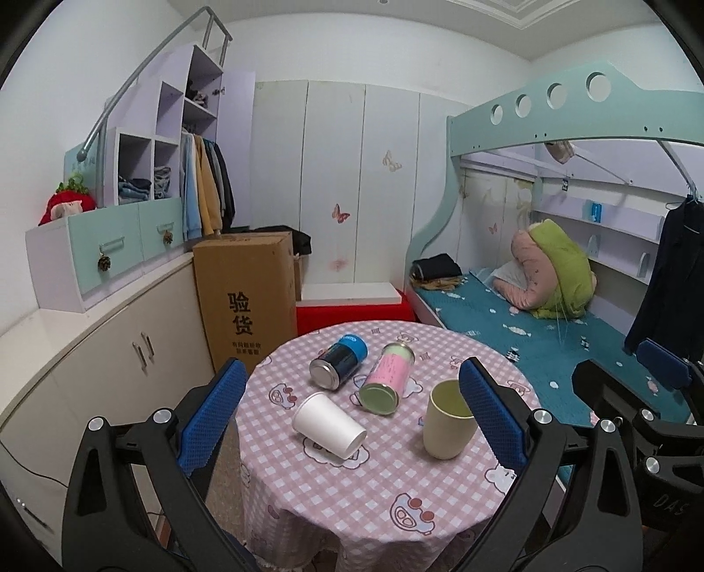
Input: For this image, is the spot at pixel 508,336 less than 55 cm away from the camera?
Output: No
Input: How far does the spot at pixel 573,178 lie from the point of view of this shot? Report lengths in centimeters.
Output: About 140.6 cm
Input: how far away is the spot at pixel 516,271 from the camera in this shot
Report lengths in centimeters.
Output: About 156.3 cm
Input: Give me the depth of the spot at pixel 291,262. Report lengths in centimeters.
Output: About 138.5 cm
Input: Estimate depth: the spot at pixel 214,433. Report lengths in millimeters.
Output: About 76 mm
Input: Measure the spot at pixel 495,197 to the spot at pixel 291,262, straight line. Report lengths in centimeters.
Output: About 162.5 cm
